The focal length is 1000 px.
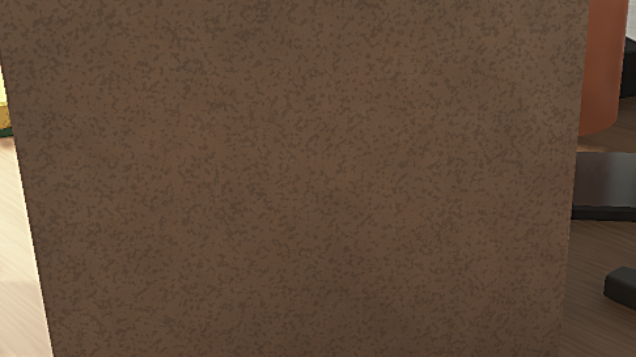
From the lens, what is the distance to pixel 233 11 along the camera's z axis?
1.083 ft

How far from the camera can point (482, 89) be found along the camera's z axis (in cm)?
36.0

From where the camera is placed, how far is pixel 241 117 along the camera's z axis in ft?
1.133

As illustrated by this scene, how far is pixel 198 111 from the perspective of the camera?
34.1 cm

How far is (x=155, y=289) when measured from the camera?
365mm

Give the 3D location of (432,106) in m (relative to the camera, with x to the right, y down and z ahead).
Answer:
(0.040, -0.025, 0.359)

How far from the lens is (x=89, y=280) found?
14.09 inches

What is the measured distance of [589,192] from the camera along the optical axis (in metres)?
0.537

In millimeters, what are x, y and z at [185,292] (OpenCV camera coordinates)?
(-49, 42, 368)

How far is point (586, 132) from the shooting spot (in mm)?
631

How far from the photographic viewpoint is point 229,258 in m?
0.366
